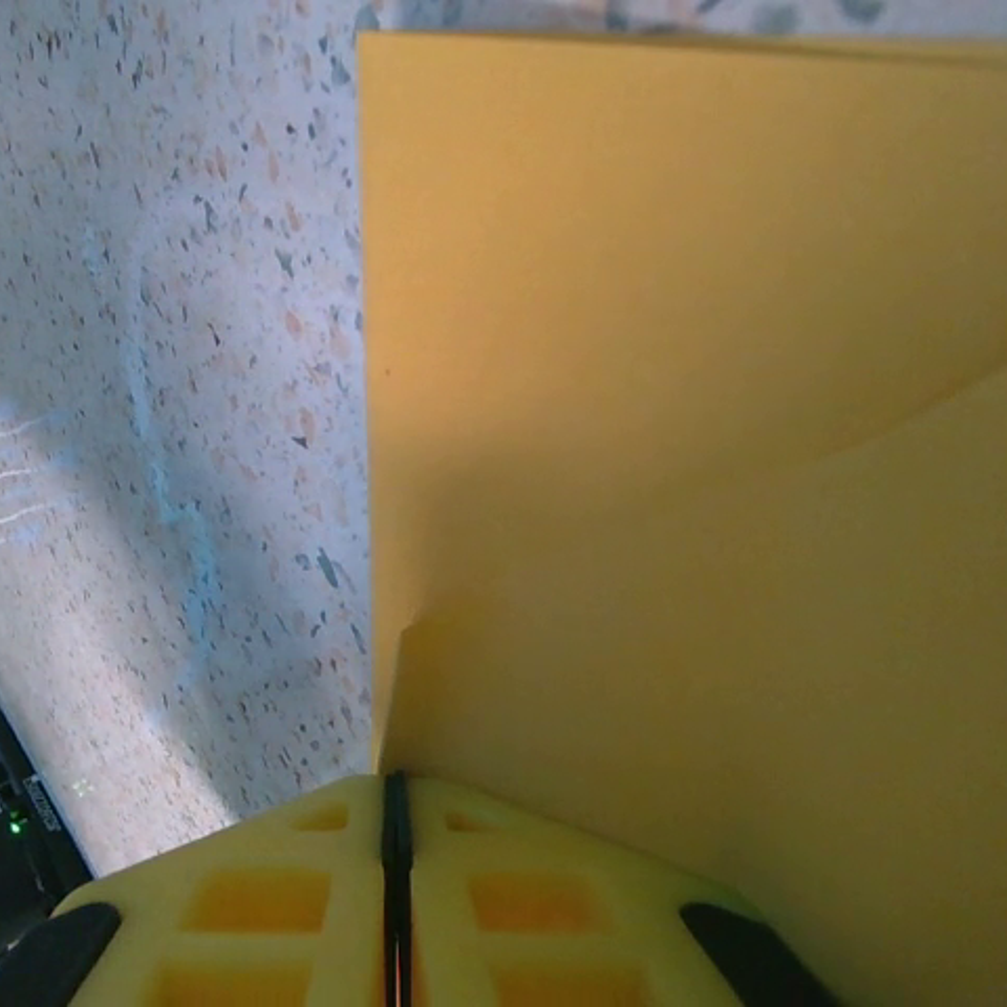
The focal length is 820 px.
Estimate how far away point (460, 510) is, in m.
0.075
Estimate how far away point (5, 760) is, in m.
0.462
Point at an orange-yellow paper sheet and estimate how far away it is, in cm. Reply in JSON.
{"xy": [712, 303], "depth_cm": 5.1}
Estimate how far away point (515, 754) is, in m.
0.079
